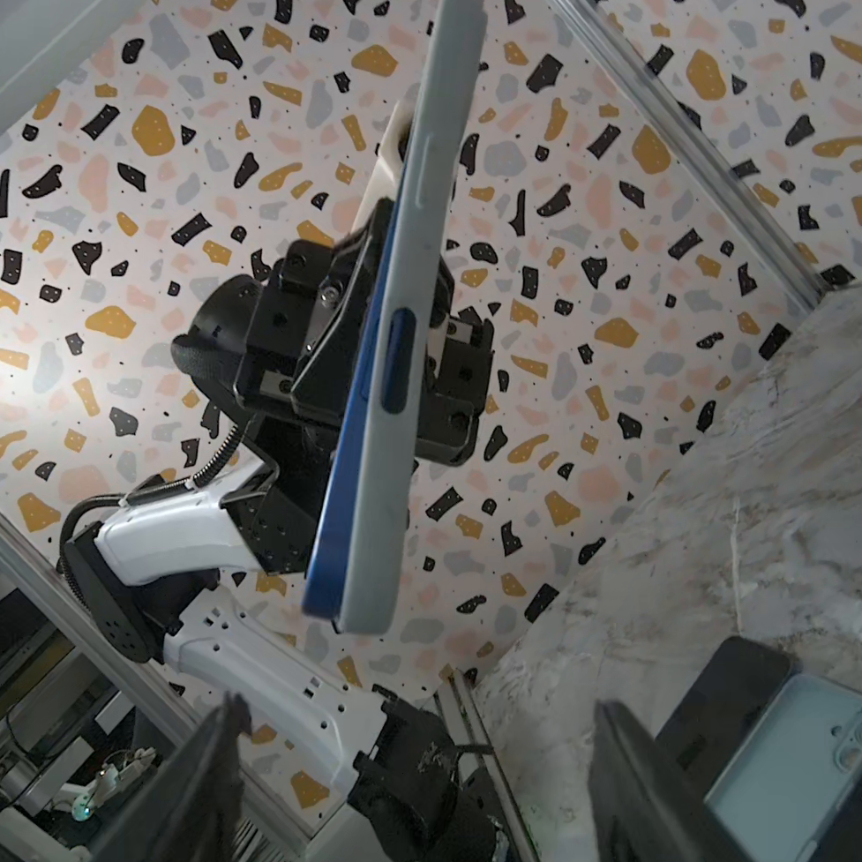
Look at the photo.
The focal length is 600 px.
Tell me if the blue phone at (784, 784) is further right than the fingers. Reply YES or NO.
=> YES.
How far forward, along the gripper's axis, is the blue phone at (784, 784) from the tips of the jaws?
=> 16.8 cm.
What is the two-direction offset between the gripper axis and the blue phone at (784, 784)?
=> Right 23.6 cm, down 28.9 cm.
